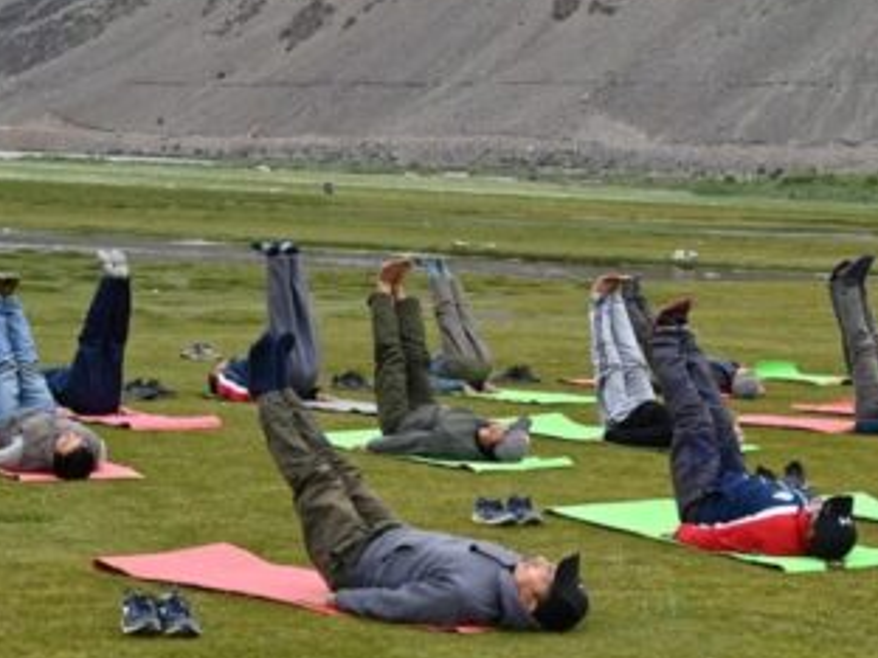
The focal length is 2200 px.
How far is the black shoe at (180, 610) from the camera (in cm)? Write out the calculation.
Opposite edges: (177, 590), (177, 637)
Physical size parallel to the image plane ≈ 24.1 cm
Size in pixels = 637 − 590 = 47 px
Depth = focal length × physical size ÷ size in pixels = 2200 × 24.1 ÷ 47 = 1128.1 cm
